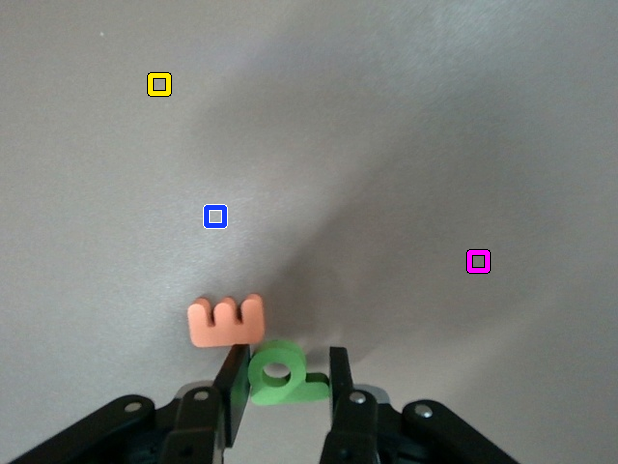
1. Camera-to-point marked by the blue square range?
16.3 cm
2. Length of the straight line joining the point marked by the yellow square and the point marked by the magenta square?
15.8 cm
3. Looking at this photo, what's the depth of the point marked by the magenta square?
16.7 cm
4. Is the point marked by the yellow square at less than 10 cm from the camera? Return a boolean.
false
